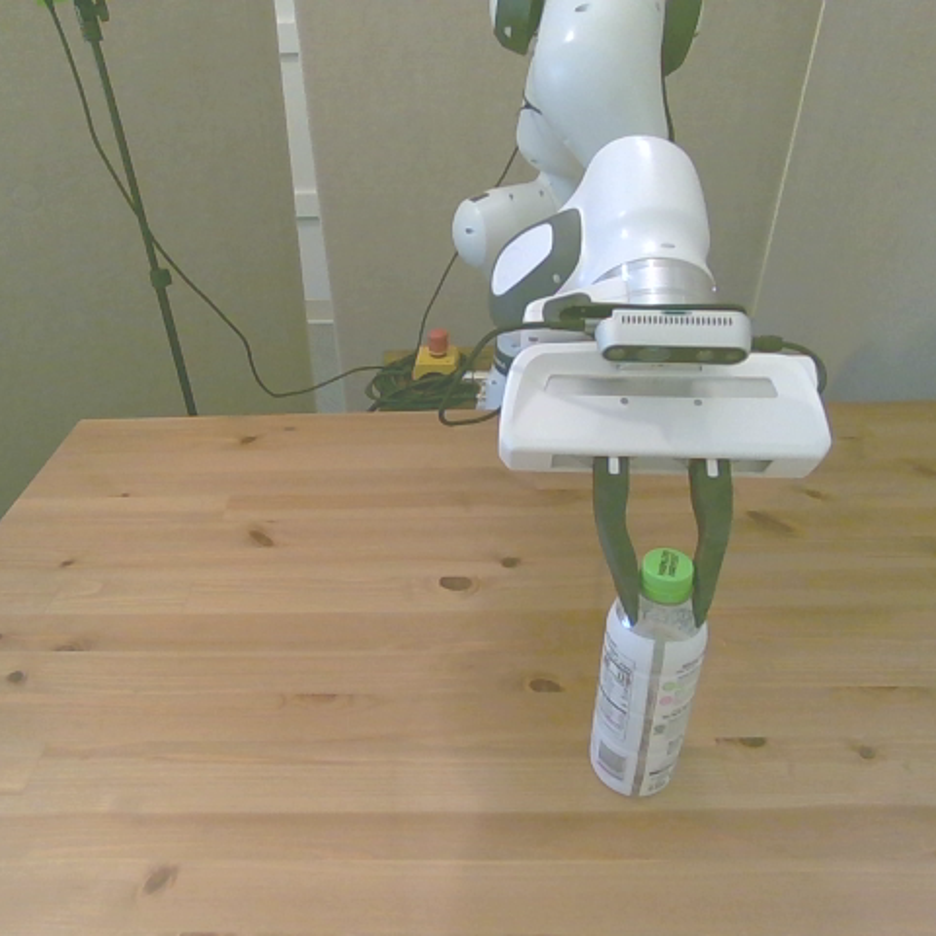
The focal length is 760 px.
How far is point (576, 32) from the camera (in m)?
0.670
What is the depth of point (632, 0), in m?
0.634
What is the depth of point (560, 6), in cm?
73.8
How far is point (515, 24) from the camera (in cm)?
76.5
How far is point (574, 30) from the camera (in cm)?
66.8
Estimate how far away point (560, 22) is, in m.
0.750
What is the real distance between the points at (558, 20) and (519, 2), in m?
0.042
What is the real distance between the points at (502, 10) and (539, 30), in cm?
5.4
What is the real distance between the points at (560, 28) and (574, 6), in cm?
8.3
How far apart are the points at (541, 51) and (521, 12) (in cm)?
5.0
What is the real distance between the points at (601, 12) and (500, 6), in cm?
17.3
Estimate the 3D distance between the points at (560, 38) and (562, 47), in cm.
1.4
